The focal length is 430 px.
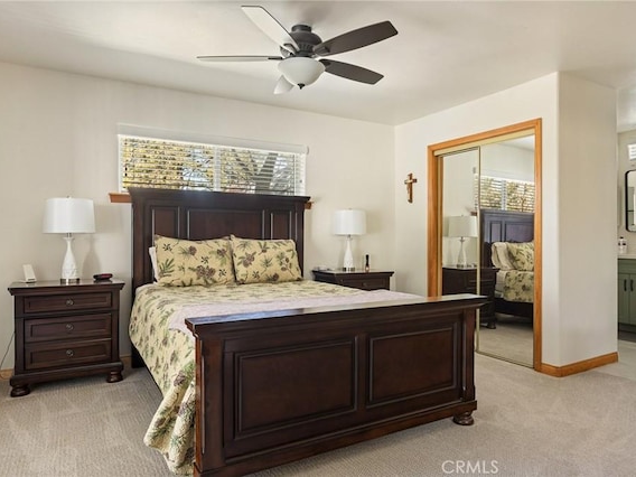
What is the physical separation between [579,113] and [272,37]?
2830 mm

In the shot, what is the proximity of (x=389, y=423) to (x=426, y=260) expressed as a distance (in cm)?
292

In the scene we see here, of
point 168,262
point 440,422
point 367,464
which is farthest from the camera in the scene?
point 168,262

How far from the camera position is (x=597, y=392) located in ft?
10.5

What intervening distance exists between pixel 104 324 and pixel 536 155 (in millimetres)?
3858

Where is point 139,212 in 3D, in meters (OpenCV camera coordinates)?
(-1.58, -0.23, 3.84)

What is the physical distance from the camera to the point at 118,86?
3884 mm

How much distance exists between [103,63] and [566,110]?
3825mm

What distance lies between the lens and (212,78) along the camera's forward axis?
379 cm

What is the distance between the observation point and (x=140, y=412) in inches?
110

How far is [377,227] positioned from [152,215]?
2643mm

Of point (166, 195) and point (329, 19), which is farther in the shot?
point (166, 195)

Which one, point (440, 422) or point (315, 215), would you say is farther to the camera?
point (315, 215)

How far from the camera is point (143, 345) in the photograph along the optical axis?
9.61 feet

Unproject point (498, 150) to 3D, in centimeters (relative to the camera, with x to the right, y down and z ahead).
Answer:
(174, -85, 418)

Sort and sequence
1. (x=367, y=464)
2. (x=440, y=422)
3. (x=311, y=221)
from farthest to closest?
(x=311, y=221)
(x=440, y=422)
(x=367, y=464)

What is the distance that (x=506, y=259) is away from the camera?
4.15m

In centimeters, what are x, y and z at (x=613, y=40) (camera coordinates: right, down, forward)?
(205, -137, 302)

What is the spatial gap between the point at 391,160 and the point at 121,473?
173 inches

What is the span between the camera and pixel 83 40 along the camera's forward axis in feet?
10.0

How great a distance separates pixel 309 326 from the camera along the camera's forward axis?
205 cm

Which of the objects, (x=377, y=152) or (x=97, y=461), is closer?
(x=97, y=461)

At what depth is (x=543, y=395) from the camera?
313cm
